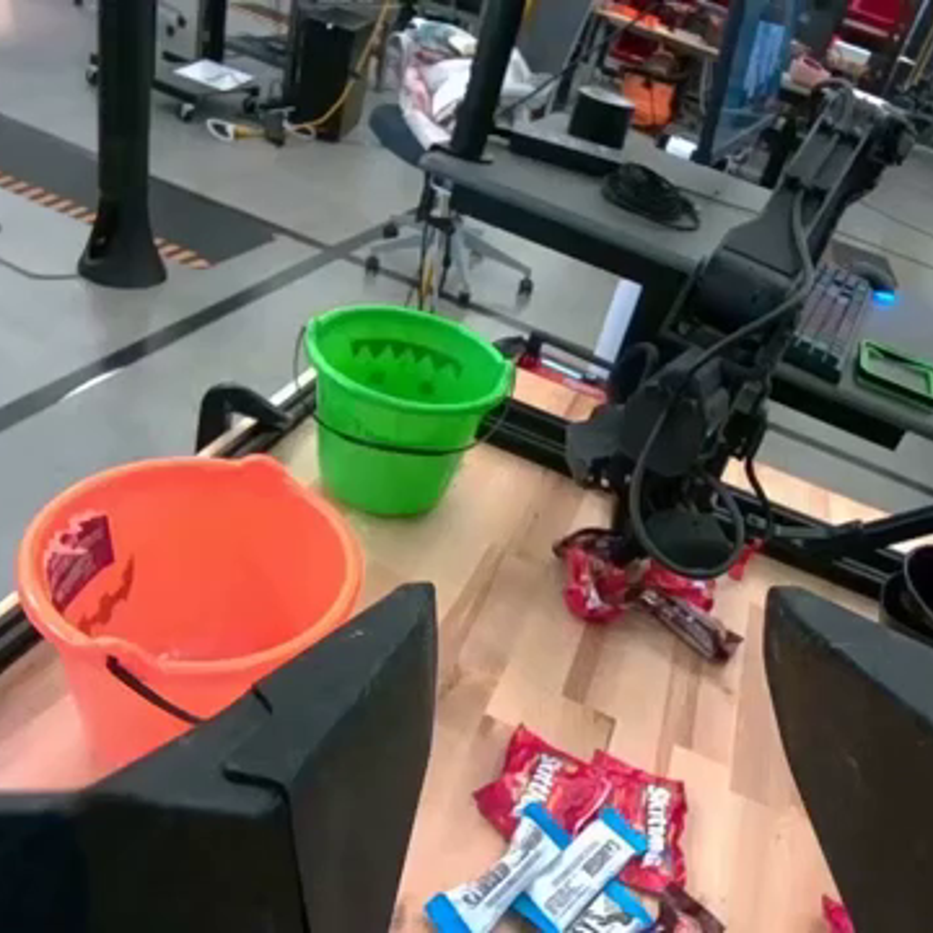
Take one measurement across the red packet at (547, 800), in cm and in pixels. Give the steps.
Real size ≈ 5.7 cm
Opposite edges: (503, 772), (581, 823)
Size in the image = √((581 - 503)² + (823 - 772)²) = 93 px
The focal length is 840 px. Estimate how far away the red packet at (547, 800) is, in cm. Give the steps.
Depth = focal length × real size / size in the image = 840 × 5.7 / 93 = 51.5 cm
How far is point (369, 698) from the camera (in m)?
0.075
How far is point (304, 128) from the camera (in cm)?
439.1
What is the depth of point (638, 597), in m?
0.704
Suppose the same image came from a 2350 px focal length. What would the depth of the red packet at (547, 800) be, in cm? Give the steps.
Depth = focal length × real size / size in the image = 2350 × 5.7 / 93 = 144.0 cm
